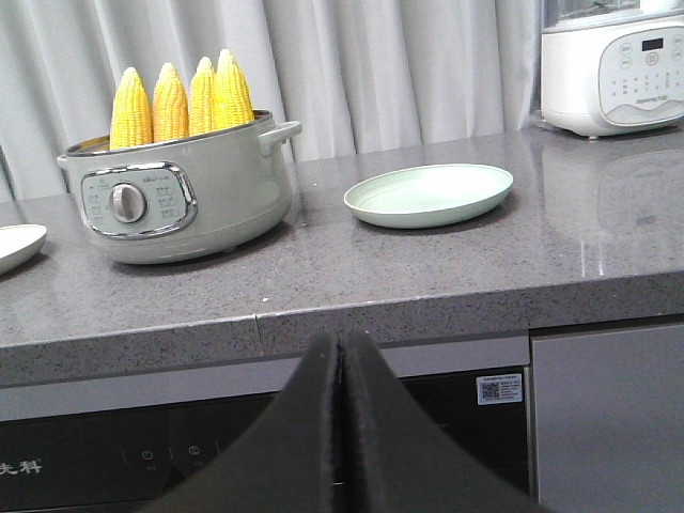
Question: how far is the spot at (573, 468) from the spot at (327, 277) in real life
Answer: 0.291 m

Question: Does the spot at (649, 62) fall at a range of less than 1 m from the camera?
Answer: yes

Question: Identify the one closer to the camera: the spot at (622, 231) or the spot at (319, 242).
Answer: the spot at (622, 231)

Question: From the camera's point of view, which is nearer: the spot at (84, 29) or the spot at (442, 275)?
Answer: the spot at (442, 275)

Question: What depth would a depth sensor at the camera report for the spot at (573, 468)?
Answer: 0.499 m

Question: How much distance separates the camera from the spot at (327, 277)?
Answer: 0.495 m

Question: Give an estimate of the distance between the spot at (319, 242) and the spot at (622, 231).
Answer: 0.300 m

